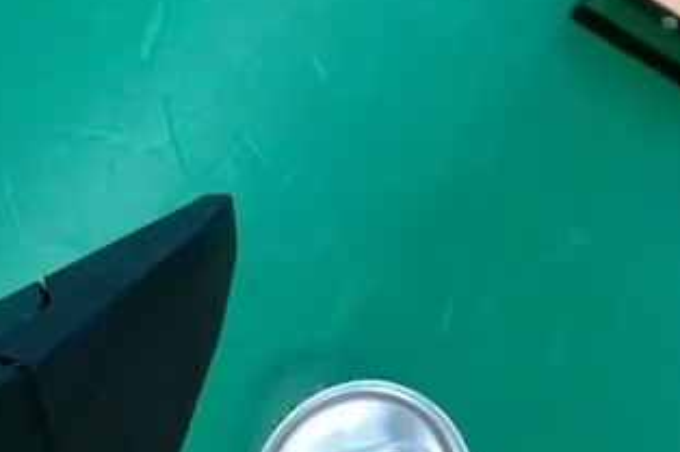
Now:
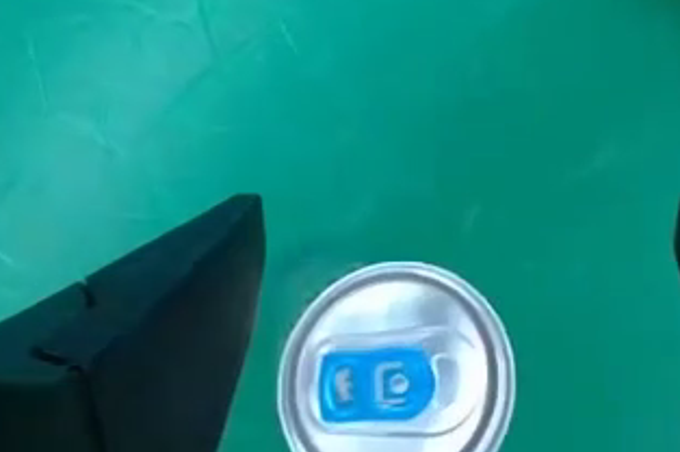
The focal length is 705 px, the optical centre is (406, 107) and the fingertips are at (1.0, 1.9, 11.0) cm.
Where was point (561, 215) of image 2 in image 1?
[538, 302]
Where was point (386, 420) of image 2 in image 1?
out of view
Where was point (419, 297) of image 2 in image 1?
[380, 415]
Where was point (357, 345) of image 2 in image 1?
out of view
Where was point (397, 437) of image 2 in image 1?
out of view
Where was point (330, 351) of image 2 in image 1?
out of view
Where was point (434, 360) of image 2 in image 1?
out of view
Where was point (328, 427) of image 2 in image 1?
out of view
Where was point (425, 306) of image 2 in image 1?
[387, 423]
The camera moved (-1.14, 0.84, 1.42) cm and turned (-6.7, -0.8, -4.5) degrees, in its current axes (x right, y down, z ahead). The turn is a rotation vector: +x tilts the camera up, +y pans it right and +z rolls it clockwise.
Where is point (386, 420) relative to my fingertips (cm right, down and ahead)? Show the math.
Same point in image 1: out of view, so can't triangulate
Depth by eye ≈ 16.6 cm
Right of the camera = (x - centre x) × depth / focal length = (386 - 406) × 16.6 / 705 = -0.5 cm
Down from the camera = (y - centre y) × depth / focal length = (420 - 107) × 16.6 / 705 = 7.4 cm
From the fingertips = (right, down, depth) - fingertips = (-0.5, 7.4, 16.6) - (1.0, 1.9, 11.0) = (-1.5, 5.5, 5.6) cm
Would closing now pinch that exact spot? no
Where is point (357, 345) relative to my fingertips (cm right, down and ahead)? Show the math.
Same point in image 1: out of view, so can't triangulate
Depth by eye ≈ 16.8 cm
Right of the camera = (x - centre x) × depth / focal length = (357 - 406) × 16.8 / 705 = -1.2 cm
Down from the camera = (y - centre y) × depth / focal length = (345 - 107) × 16.8 / 705 = 5.7 cm
From the fingertips = (right, down, depth) - fingertips = (-1.2, 5.7, 16.8) - (1.0, 1.9, 11.0) = (-2.2, 3.8, 5.8) cm
Would closing now pinch that exact spot? no
